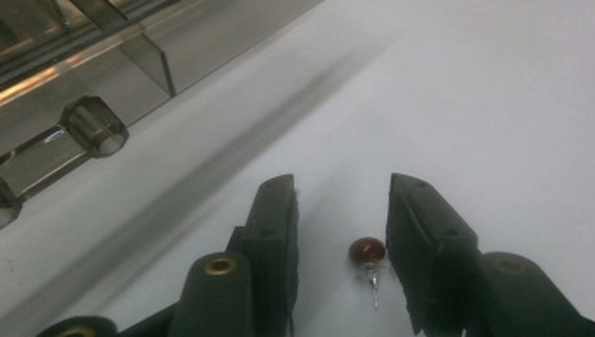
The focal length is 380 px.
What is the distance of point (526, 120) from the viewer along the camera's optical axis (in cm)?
15.8

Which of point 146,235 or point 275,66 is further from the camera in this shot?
point 275,66

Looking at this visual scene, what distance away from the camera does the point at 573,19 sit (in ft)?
0.64

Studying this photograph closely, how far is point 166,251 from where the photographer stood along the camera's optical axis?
0.12 metres

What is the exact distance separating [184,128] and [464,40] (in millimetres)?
135

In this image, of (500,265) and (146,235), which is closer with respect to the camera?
(500,265)

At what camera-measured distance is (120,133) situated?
0.08m

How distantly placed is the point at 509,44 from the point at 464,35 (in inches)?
0.88

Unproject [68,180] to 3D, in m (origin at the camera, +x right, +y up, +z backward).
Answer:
(-0.077, -0.004, -0.127)

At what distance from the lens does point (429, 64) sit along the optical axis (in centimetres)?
16.8

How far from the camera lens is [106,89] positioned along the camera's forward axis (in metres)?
0.15

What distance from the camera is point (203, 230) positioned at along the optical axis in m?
0.12

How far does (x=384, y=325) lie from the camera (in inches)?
4.43

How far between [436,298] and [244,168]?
82 mm

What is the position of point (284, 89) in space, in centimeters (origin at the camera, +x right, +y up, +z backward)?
(-0.5, 3.2, -15.4)

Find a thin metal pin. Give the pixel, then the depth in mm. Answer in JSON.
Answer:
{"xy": [367, 254], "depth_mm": 118}

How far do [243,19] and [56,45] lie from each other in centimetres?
7.5

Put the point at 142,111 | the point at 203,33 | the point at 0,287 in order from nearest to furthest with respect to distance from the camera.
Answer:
the point at 0,287 → the point at 142,111 → the point at 203,33
